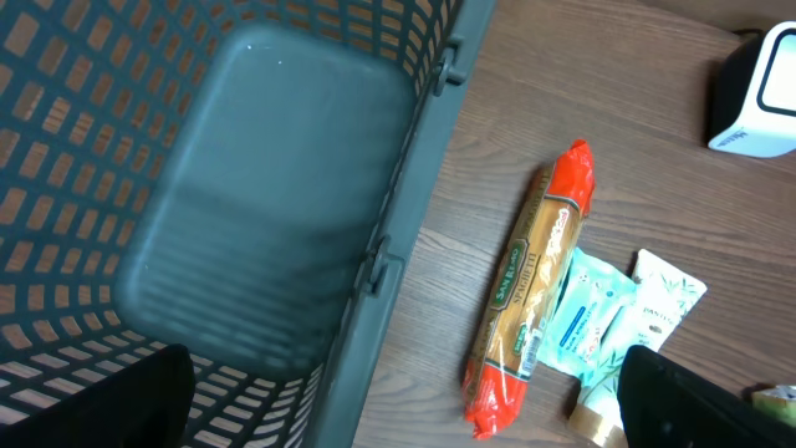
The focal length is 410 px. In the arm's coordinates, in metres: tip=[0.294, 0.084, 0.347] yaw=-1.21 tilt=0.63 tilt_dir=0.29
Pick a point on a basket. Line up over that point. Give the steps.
Basket: pixel (228, 126)
Spot straight below the gripper: (382, 313)
Gap right in the image ≈ -0.173 m
Gap up in the image ≈ 0.200 m
Image right, in the arm's axes = (cos(yaw), sin(yaw)) = (cos(-1.21), sin(-1.21)) = (0.353, -0.936)
Image up, in the arm's axes = (-sin(yaw), cos(yaw)) = (0.936, 0.353)
Move = gap right * image right + gap up * image up = -0.173 * (0.353, -0.936) + 0.200 * (0.936, 0.353) = (0.126, 0.233) m
Target = tip + move = (0.294, 0.084) + (0.126, 0.233) = (0.420, 0.317) m
Length of the move = sqrt(0.126^2 + 0.233^2) = 0.265 m
Lined up to begin with (within 0.02 m)? 0.265 >= 0.02, so no
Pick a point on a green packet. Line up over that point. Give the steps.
Green packet: pixel (598, 290)
Spot straight below the gripper: (382, 313)
Gap right in the image ≈ 0.228 m
Gap up in the image ≈ 0.025 m
Image right, in the arm's axes = (cos(yaw), sin(yaw)) = (cos(-1.21), sin(-1.21)) = (0.353, -0.936)
Image up, in the arm's axes = (-sin(yaw), cos(yaw)) = (0.936, 0.353)
Move = gap right * image right + gap up * image up = 0.228 * (0.353, -0.936) + 0.025 * (0.936, 0.353) = (0.104, -0.205) m
Target = tip + move = (0.294, 0.084) + (0.104, -0.205) = (0.398, -0.121) m
Length of the move = sqrt(0.104^2 + (-0.205)^2) = 0.230 m
Lined up to begin with (within 0.02 m)? 0.230 >= 0.02, so no
